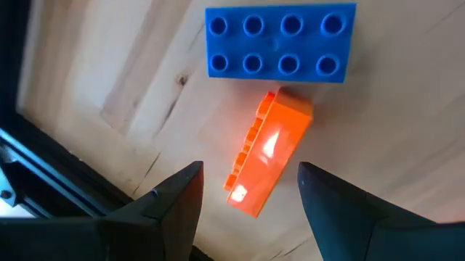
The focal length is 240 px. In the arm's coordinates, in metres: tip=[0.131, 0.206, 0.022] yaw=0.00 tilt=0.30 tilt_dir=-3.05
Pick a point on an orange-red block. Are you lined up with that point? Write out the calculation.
Orange-red block: pixel (268, 156)
Where the gripper would land: (261, 160)
Offset right in the picture: about 0.004 m
Offset up in the picture: about 0.002 m
Picture right, in the arm's axes = (cos(yaw), sin(yaw)) = (cos(0.00), sin(0.00)) = (1.000, 0.000)
Picture up, in the arm's axes = (-sin(yaw), cos(yaw)) = (0.000, 1.000)
Move = offset right * picture right + offset up * picture up = 0.004 * (1.000, 0.000) + 0.002 * (0.000, 1.000) = (0.004, 0.002) m
Goal = tip + move = (0.131, 0.206) + (0.004, 0.002) = (0.135, 0.208) m
Distance to move = sqrt(0.004^2 + 0.002^2) = 0.004 m
Lined up (within 0.02 m)? 0.004 < 0.02, so yes
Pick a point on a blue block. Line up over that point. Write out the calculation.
Blue block: pixel (280, 42)
Where the gripper would land: (261, 160)
Offset right in the picture: about 0.006 m
Offset up in the picture: about 0.057 m
Picture right, in the arm's axes = (cos(yaw), sin(yaw)) = (cos(0.00), sin(0.00)) = (1.000, 0.000)
Picture up, in the arm's axes = (-sin(yaw), cos(yaw)) = (0.000, 1.000)
Move = offset right * picture right + offset up * picture up = 0.006 * (1.000, 0.000) + 0.057 * (0.000, 1.000) = (0.006, 0.057) m
Goal = tip + move = (0.131, 0.206) + (0.006, 0.057) = (0.137, 0.263) m
Distance to move = sqrt(0.006^2 + 0.057^2) = 0.057 m
Lined up already (within 0.02 m)? 0.057 >= 0.02, so no
